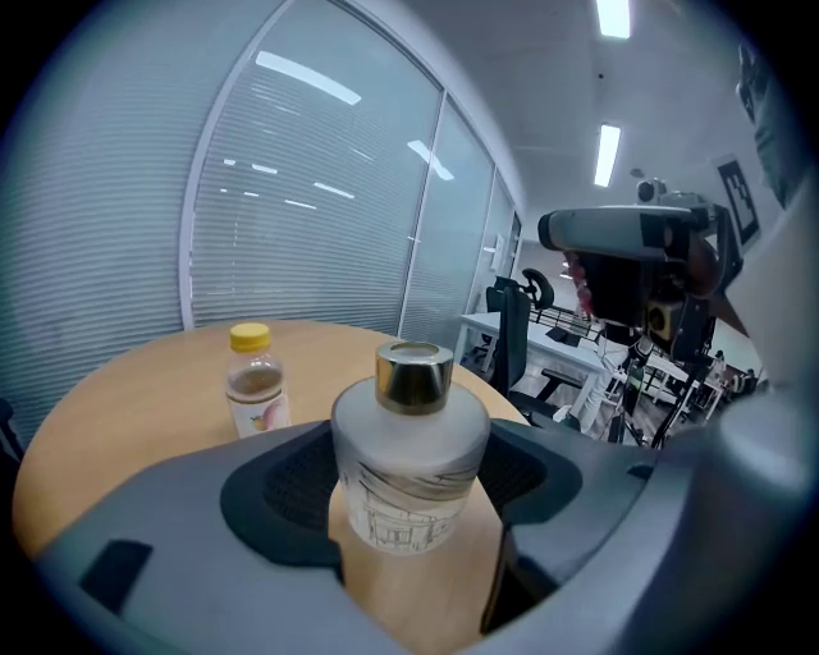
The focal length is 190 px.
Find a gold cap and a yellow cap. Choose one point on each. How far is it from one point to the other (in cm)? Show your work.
Gold cap: pixel (413, 374), depth: about 6.0 cm
Yellow cap: pixel (248, 338), depth: about 15.0 cm
Difference across the image: about 15.1 cm
Depth difference = 15.0 - 6.0 = 9.0 cm
Straight-line distance = sqrt(difference across the image^2 + depth difference^2) = sqrt(15.1^2 + 9.0^2) = 17.6 cm
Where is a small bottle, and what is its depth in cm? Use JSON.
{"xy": [257, 397], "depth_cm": 15.8}
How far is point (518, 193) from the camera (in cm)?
241.0
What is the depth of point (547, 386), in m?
0.917
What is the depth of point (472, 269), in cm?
188.3
